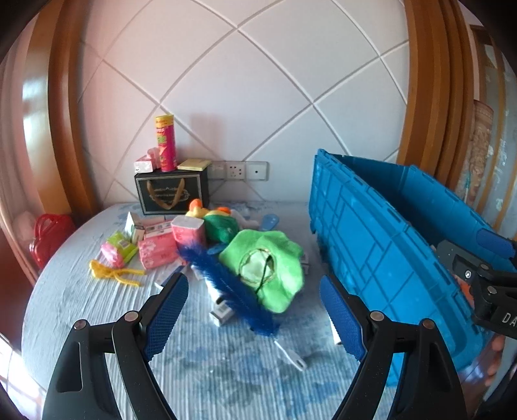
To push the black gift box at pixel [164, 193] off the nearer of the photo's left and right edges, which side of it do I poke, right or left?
right
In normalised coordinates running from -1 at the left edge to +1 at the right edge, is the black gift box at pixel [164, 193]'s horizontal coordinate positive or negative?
negative
